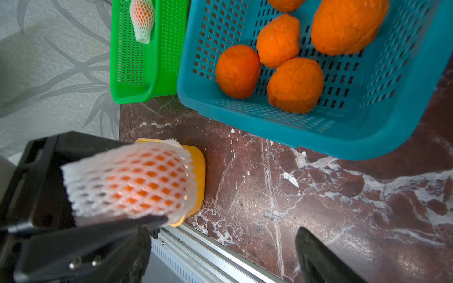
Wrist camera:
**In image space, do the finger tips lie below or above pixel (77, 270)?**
above

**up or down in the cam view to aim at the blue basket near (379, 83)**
up

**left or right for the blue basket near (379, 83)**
right

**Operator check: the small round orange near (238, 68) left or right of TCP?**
right

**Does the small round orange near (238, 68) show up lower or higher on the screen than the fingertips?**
higher

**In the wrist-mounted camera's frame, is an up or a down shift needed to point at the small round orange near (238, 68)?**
up

